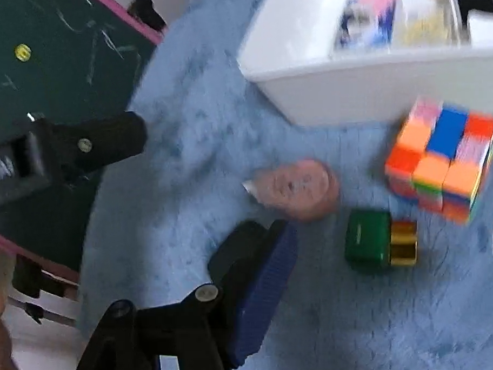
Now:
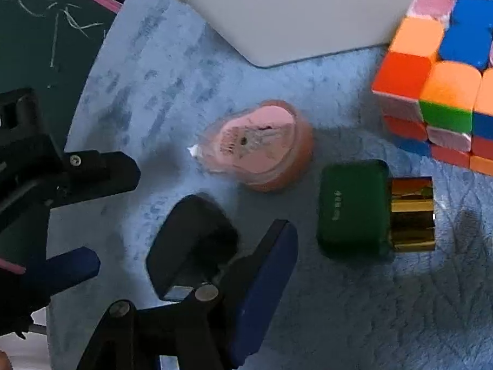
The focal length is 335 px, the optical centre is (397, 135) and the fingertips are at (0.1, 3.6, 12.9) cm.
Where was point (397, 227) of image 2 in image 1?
[393, 249]
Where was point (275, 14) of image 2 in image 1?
[319, 101]
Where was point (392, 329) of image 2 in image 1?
[385, 316]
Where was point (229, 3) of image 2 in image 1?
[287, 91]
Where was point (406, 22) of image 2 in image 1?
[407, 126]
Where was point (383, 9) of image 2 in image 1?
[393, 102]
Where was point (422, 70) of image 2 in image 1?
[416, 156]
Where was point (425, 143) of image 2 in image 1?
[414, 198]
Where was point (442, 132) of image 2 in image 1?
[425, 194]
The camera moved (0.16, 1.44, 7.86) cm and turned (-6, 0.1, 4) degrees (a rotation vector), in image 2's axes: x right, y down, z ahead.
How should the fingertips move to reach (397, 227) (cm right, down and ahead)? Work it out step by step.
Match in image 1: (393, 249)
Lens distortion: too large to triangulate
Depth: about 11.3 cm
Right of the camera = (x - centre x) * depth / focal length = (397 - 397) * 11.3 / 335 = 0.0 cm
Down from the camera = (y - centre y) * depth / focal length = (227 - 135) * 11.3 / 335 = 3.1 cm
From the fingertips = (right, down, depth) - fingertips = (0.0, 3.1, 11.3) - (0.1, 3.6, 12.9) = (-0.1, -0.5, -1.6) cm
If I closed now, would that point be between the fingertips? yes
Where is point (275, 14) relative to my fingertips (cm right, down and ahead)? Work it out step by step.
Match in image 1: (319, 101)
Lens distortion: too large to triangulate
Depth: about 15.0 cm
Right of the camera: about -6.0 cm
Down from the camera: about -6.0 cm
From the fingertips = (right, down, depth) - fingertips = (-6.0, -6.0, 15.0) - (0.1, 3.6, 12.9) = (-6.1, -9.6, 2.1) cm
If I closed now, would that point be between the fingertips? no
